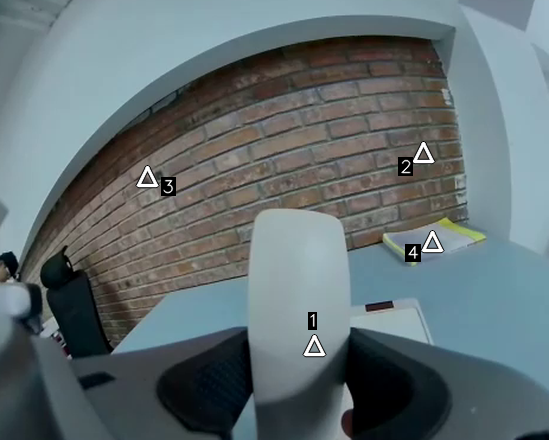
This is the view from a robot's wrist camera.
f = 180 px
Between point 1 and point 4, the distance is 54.3 centimeters.
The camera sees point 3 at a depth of 62.6 centimeters.
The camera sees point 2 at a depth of 45.2 centimeters.
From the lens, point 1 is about 5.3 centimeters away.
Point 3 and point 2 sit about 97.4 centimeters from each other.
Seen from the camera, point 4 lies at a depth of 38.6 centimeters.
